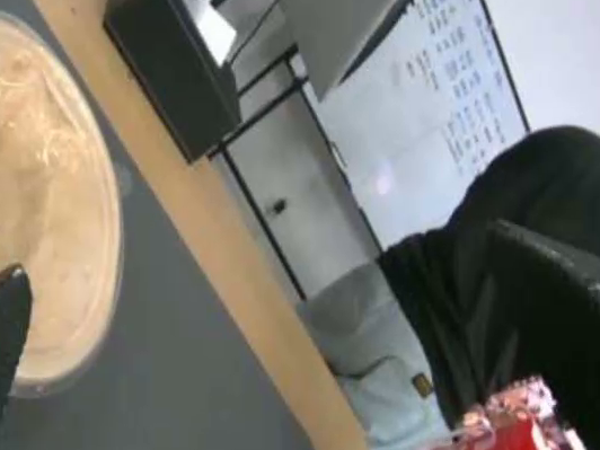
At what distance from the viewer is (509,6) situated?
2726 mm

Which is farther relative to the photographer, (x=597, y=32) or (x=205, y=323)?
(x=597, y=32)

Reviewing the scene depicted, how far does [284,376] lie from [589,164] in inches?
32.30

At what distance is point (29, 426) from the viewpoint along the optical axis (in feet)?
0.99

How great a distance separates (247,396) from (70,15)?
381 mm

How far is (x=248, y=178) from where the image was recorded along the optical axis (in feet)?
10.34

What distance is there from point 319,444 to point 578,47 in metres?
2.50

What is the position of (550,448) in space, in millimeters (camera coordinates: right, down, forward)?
(239, 162, 583)

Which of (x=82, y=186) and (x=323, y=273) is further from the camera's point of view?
(x=323, y=273)

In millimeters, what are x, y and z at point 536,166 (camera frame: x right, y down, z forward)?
(520, -99, 1336)

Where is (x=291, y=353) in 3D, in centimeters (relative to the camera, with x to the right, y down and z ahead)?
(-1.7, 15.5, 89.6)

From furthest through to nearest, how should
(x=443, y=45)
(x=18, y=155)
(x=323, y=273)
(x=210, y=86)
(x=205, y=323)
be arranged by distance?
(x=323, y=273) → (x=443, y=45) → (x=210, y=86) → (x=205, y=323) → (x=18, y=155)

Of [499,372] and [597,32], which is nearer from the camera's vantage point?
[499,372]

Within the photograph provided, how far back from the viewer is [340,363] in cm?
138.6

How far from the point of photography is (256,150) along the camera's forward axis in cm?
309.5

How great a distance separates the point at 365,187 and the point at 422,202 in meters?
0.31

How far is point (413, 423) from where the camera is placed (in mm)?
1360

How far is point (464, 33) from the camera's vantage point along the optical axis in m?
2.74

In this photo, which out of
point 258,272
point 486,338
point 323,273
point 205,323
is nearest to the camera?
point 205,323

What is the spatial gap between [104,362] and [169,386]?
0.09m

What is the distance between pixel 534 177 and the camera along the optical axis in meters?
1.33

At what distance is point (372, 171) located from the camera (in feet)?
9.83

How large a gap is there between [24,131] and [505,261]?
0.32 metres
